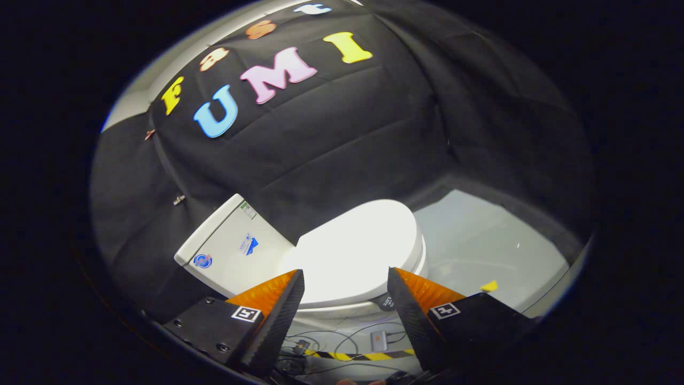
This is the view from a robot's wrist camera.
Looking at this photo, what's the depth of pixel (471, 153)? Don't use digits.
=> thirty-one inches
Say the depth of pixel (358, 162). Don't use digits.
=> thirty-eight inches
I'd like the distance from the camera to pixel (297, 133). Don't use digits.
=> thirty-three inches
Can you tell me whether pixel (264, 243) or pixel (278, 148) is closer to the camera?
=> pixel (264, 243)
